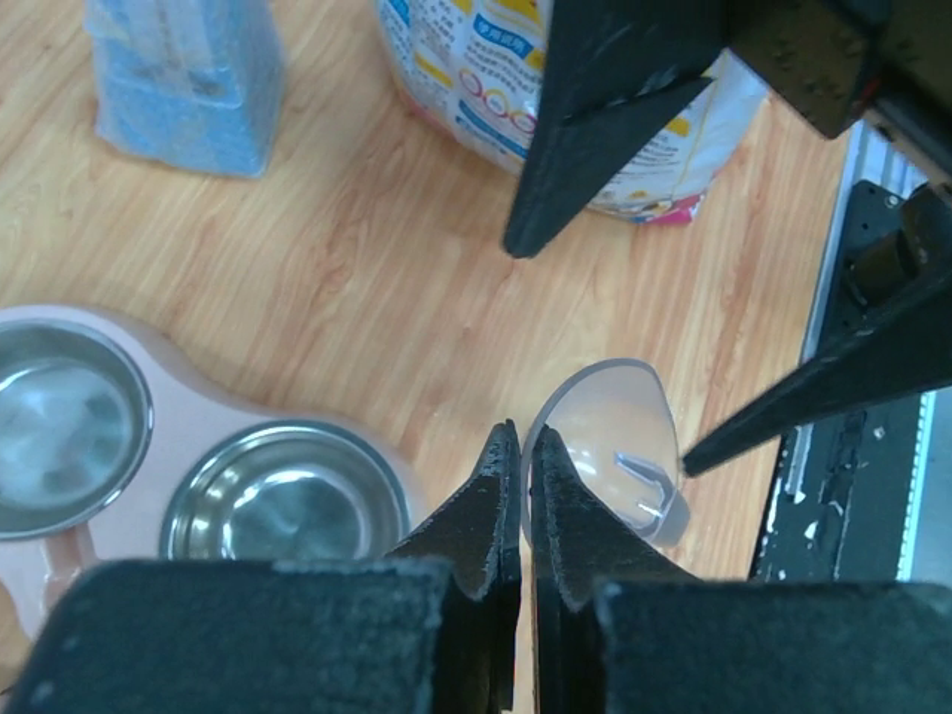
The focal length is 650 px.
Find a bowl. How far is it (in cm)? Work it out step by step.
Location: (24, 415)
Edges: (22, 322), (22, 537)
Apparent size = 537 - 322 = 215 px
Actual size ≈ 11.8 cm
Depth = focal length × actual size / apparent size = 650 × 11.8 / 215 = 35.7 cm
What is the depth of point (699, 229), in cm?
54.3
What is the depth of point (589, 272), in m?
0.507
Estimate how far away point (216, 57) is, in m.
0.368
